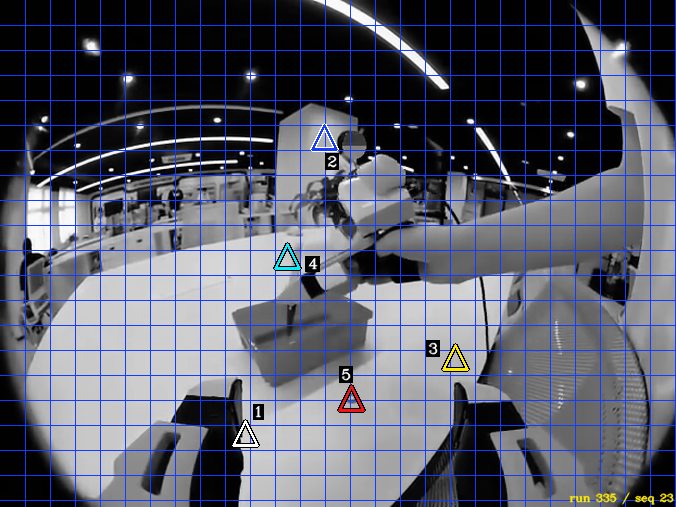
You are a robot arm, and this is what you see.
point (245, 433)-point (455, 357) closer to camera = point (245, 433)
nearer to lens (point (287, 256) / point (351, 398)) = point (351, 398)
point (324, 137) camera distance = 278.8 cm
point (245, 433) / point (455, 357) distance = 29.1 cm
